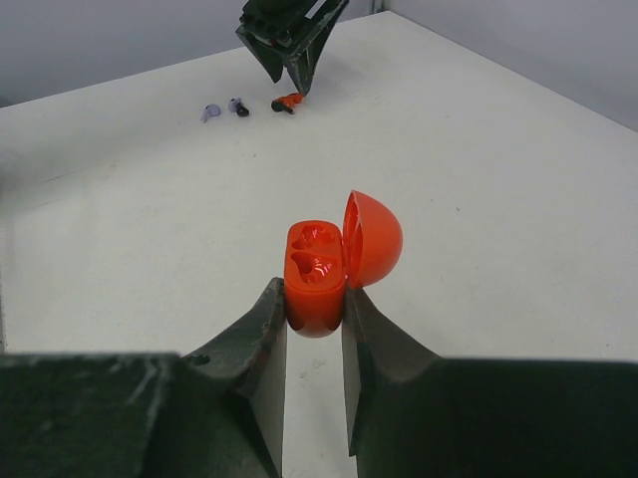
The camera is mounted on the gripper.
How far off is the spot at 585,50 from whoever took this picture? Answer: approximately 52.2 cm
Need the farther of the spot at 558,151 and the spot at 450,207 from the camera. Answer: the spot at 558,151
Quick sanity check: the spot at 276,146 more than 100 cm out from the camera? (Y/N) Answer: N
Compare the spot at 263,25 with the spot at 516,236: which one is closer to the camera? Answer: the spot at 516,236
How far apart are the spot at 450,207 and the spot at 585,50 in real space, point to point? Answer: approximately 34.4 cm
